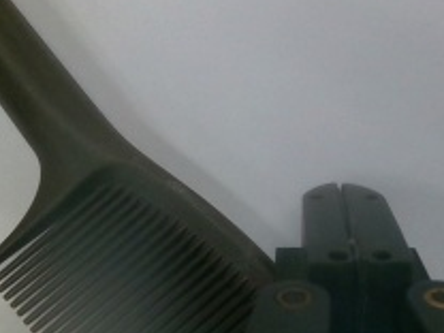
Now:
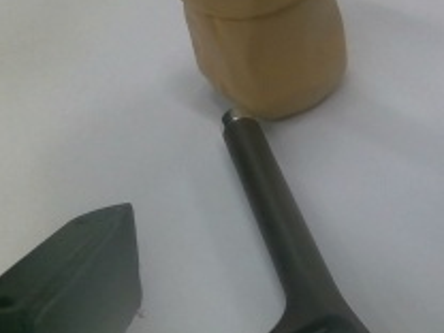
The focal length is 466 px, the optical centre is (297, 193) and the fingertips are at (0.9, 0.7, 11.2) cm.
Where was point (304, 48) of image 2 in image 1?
out of view
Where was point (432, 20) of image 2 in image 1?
out of view
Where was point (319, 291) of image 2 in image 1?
[82, 133]
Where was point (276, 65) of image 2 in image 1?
out of view
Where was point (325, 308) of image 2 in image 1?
[97, 155]
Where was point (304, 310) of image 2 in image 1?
[69, 166]
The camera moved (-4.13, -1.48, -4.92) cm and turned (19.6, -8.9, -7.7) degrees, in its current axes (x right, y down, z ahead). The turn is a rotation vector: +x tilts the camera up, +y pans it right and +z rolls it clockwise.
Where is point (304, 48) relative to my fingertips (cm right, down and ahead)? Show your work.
Same point in image 1: out of view, so can't triangulate
Estimated depth ≈ 21.7 cm
Right of the camera = (x - centre x) × depth / focal length = (304 - 297) × 21.7 / 466 = 0.3 cm
Down from the camera = (y - centre y) × depth / focal length = (48 - 193) × 21.7 / 466 = -6.8 cm
Offset = (right, down, depth) - fingertips = (0.3, -6.8, 21.7) - (0.9, 0.7, 11.2) = (-0.6, -7.5, 10.5) cm
Would the fingertips close on that exact spot? no
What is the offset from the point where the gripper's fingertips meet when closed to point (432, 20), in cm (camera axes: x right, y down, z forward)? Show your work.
Same point in image 1: out of view, so can't triangulate
Estimated depth ≈ 27.8 cm
Right of the camera = (x - centre x) × depth / focal length = (432 - 297) × 27.8 / 466 = 8.1 cm
Down from the camera = (y - centre y) × depth / focal length = (20 - 193) × 27.8 / 466 = -10.3 cm
Offset = (right, down, depth) - fingertips = (8.1, -10.3, 27.8) - (0.9, 0.7, 11.2) = (7.2, -11.0, 16.6) cm
Would the fingertips close on that exact spot? no
